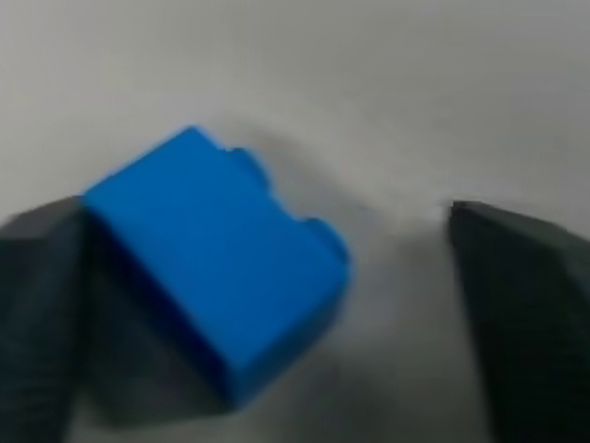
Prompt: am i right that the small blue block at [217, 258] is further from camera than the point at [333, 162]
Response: no

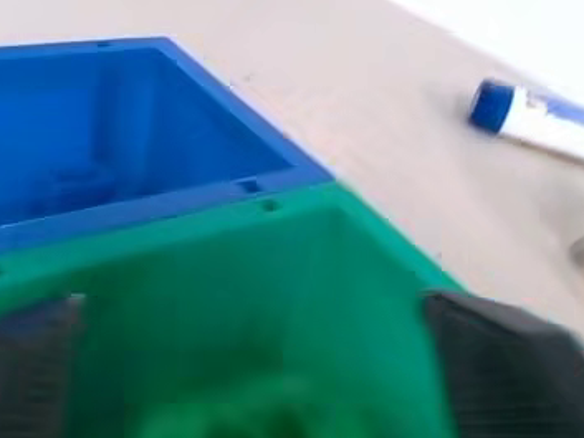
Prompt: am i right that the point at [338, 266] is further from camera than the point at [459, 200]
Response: no

